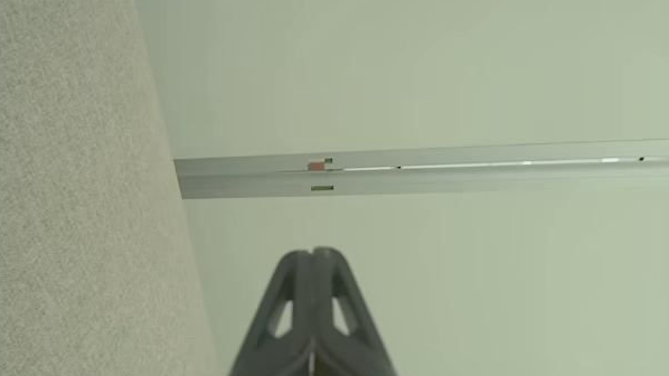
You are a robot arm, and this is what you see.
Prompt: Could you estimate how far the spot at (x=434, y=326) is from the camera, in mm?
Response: The spot at (x=434, y=326) sits about 960 millimetres away.

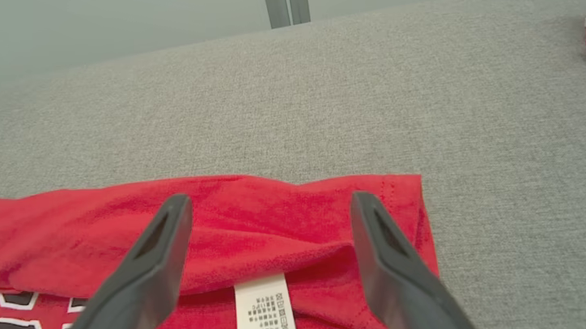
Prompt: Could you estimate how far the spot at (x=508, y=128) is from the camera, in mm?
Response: The spot at (x=508, y=128) sits about 249 millimetres away.

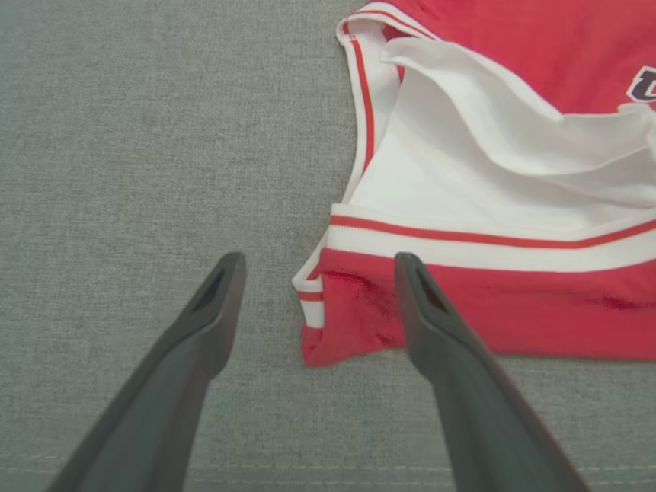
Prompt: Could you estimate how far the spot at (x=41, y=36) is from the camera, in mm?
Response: The spot at (x=41, y=36) sits about 199 millimetres away.

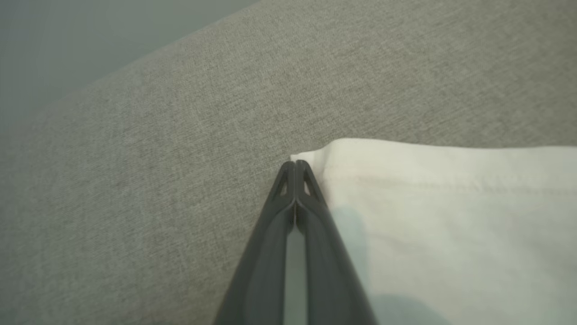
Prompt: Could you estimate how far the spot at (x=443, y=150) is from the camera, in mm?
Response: The spot at (x=443, y=150) sits about 99 millimetres away.

